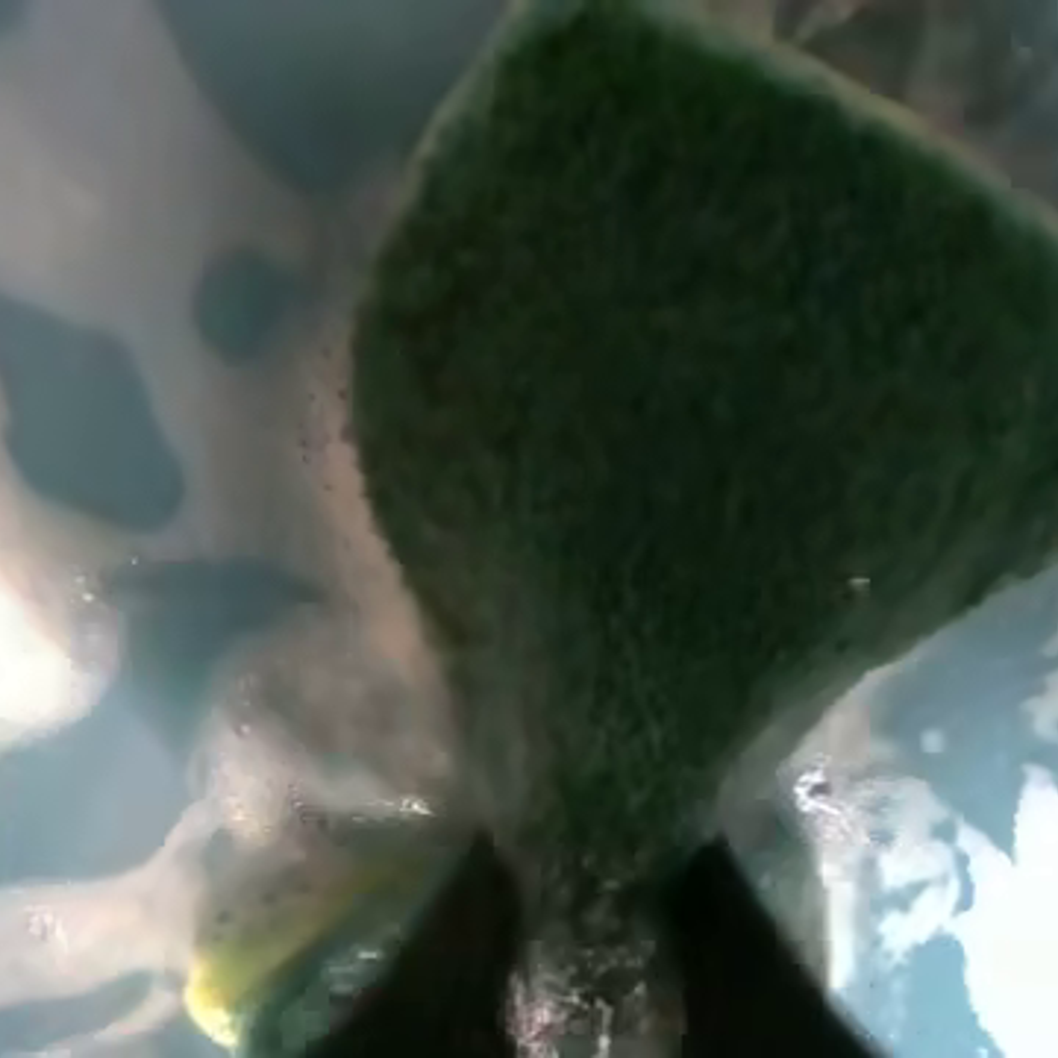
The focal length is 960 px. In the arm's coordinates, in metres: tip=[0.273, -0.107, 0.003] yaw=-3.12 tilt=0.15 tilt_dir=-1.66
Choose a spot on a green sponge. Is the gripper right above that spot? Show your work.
Green sponge: pixel (774, 392)
Where the gripper would land: (585, 867)
Offset right in the picture ≈ 0.015 m
Offset up in the picture ≈ 0.049 m
Picture right, in the arm's axes = (cos(yaw), sin(yaw)) = (cos(-3.12), sin(-3.12)) = (-1.000, -0.022)
Picture up, in the arm's axes = (-sin(yaw), cos(yaw)) = (0.022, -1.000)
Move = offset right * picture right + offset up * picture up = 0.015 * (-1.000, -0.022) + 0.049 * (0.022, -1.000) = (-0.014, -0.049) m
Goal = tip + move = (0.273, -0.107) + (-0.014, -0.049) = (0.259, -0.156) m
Distance to move = sqrt((-0.014)^2 + (-0.049)^2) = 0.051 m
Lined up (within 0.02 m)? 0.051 >= 0.02, so no
